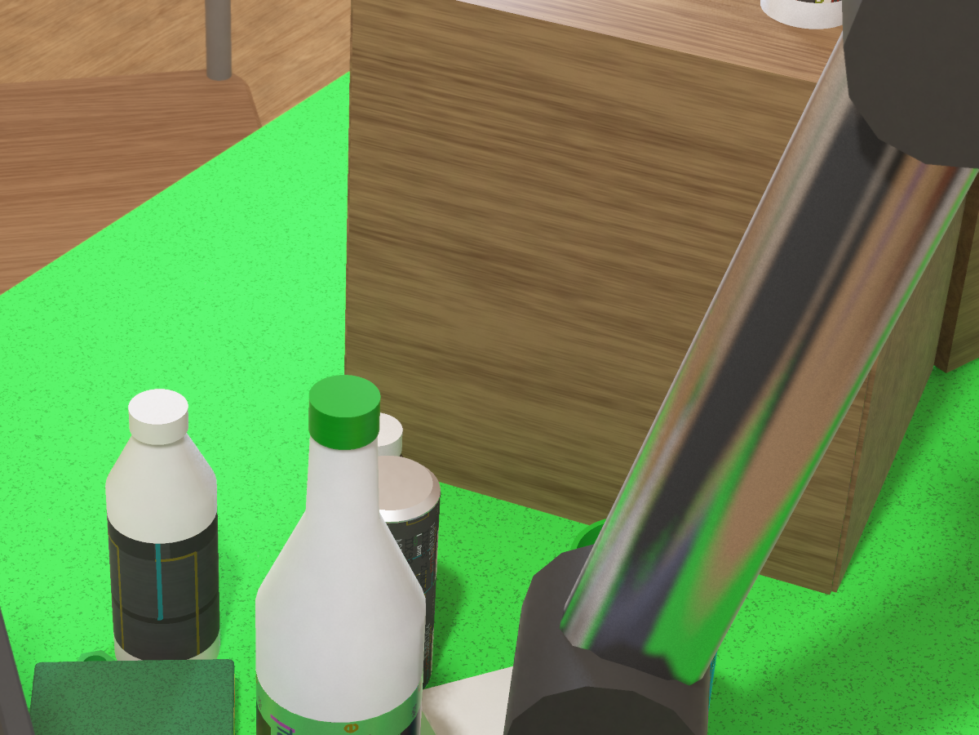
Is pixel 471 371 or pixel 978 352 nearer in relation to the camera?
pixel 471 371

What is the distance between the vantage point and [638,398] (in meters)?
1.34

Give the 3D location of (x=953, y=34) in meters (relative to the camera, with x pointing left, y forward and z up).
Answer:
(-0.158, 0.811, 0.113)

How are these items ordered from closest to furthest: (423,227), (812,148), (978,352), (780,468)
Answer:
(812,148)
(780,468)
(423,227)
(978,352)

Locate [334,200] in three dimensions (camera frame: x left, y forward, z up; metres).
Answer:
(0.110, 1.690, 0.118)

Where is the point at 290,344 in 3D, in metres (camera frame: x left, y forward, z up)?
(0.129, 1.544, 0.015)

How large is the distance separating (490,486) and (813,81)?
1.149ft

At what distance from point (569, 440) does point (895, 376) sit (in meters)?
0.19

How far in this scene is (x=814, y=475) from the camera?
1328 millimetres

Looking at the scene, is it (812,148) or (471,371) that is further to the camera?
(471,371)

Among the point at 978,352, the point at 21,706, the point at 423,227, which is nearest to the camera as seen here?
the point at 21,706

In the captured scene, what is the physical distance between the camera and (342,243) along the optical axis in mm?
1644

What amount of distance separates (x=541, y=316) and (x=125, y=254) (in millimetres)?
396

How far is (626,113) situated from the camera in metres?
1.25

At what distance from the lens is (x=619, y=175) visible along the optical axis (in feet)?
4.17

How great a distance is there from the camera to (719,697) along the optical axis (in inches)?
51.01

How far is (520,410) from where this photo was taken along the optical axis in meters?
1.38

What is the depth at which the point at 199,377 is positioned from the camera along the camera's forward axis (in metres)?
1.51

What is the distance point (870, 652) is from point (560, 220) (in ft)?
0.97

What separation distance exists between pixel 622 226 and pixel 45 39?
8.179ft

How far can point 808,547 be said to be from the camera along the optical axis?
1357 millimetres
